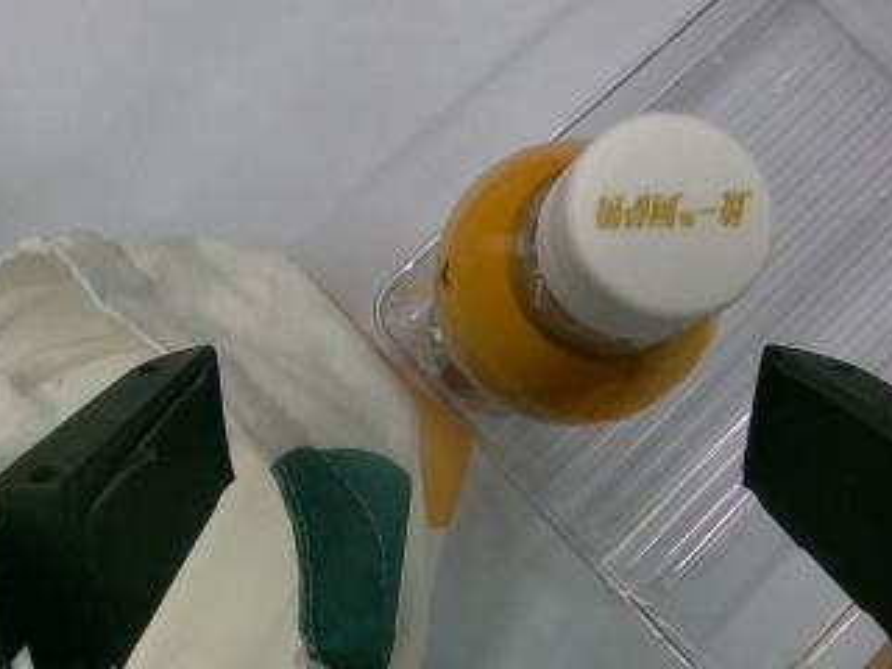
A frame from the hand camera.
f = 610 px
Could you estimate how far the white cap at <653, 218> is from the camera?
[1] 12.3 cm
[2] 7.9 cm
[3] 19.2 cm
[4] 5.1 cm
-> 2
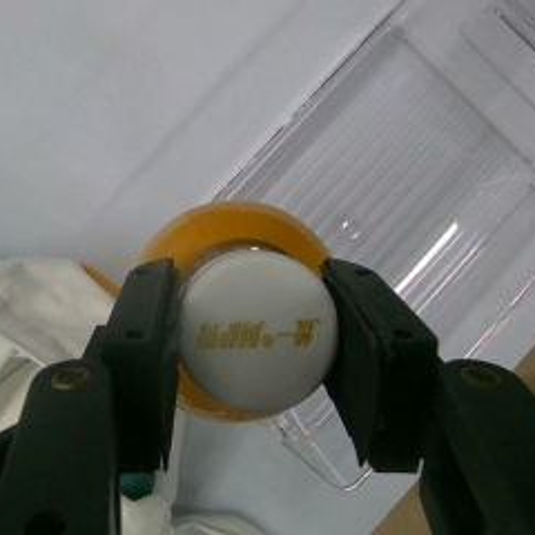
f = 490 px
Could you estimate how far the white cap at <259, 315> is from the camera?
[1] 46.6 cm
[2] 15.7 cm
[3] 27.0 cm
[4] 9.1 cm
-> 4
